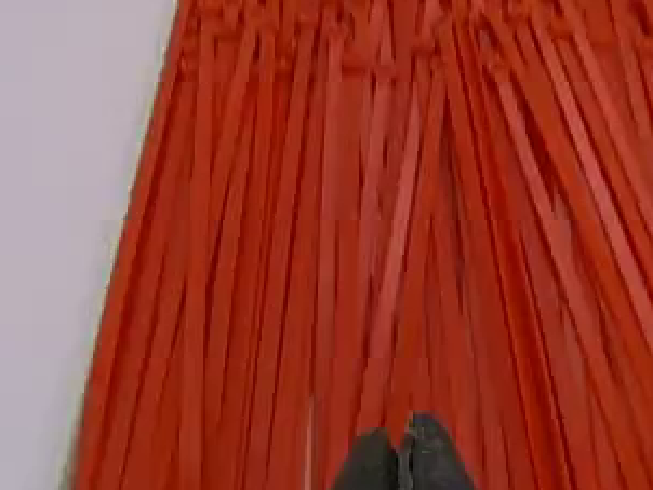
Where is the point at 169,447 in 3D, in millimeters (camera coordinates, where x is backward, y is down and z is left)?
(-237, 54, 42)

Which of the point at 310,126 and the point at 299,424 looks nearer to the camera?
the point at 299,424

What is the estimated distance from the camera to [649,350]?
0.807ft

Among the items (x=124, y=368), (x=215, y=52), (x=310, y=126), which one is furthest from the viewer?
(x=215, y=52)

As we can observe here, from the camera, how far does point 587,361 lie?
0.246 m

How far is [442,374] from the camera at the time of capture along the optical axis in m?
0.247

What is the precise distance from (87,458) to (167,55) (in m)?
0.170

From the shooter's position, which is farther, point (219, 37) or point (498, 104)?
point (219, 37)

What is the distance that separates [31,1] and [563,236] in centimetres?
26.8

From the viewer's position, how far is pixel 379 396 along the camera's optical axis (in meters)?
0.244

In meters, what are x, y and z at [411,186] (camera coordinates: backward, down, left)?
(-0.291, -0.021, -0.030)

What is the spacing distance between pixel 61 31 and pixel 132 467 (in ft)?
0.716

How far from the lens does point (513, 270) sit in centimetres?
26.8

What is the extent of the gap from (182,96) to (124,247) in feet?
0.245

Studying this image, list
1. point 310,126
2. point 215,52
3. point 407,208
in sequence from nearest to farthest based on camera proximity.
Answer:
point 407,208, point 310,126, point 215,52

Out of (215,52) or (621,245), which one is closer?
(621,245)

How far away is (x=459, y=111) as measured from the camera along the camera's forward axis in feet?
1.030

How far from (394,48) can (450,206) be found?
0.089 m

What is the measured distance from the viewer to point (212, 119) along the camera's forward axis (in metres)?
0.318

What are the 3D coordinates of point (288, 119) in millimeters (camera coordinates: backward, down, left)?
(-316, -47, 14)

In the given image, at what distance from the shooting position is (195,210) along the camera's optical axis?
28.9 centimetres

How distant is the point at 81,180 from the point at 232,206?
63 mm

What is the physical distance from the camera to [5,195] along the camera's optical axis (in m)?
0.311
